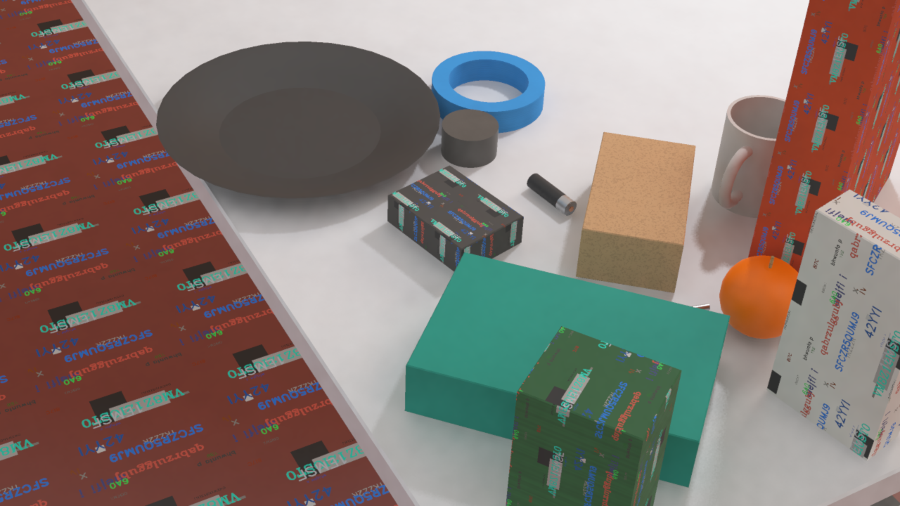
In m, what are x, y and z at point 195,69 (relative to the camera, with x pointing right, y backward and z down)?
(-0.240, -1.220, -0.173)

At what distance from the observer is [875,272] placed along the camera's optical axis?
0.83 metres

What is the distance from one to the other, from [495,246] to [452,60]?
27.1 centimetres

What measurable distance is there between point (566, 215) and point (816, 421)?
286mm

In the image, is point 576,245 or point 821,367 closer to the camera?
point 821,367

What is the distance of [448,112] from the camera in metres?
1.20

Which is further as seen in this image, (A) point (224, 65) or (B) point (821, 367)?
(A) point (224, 65)

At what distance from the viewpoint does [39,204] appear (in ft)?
7.13

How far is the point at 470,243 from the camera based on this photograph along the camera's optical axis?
1.03 m

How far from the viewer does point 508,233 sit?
105.3 centimetres

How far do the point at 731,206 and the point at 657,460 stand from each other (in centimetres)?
34.5

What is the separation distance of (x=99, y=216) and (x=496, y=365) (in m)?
1.41

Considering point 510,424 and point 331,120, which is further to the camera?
point 331,120

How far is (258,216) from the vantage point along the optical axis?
1089mm

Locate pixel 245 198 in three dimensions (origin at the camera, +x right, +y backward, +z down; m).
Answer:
(-0.175, -1.107, -0.047)

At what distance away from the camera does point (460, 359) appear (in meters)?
0.90

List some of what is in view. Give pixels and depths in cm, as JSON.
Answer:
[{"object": "battery", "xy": [551, 194], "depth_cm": 110.7}, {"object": "mug", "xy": [746, 153], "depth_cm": 106.4}]

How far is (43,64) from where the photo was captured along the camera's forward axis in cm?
251.0
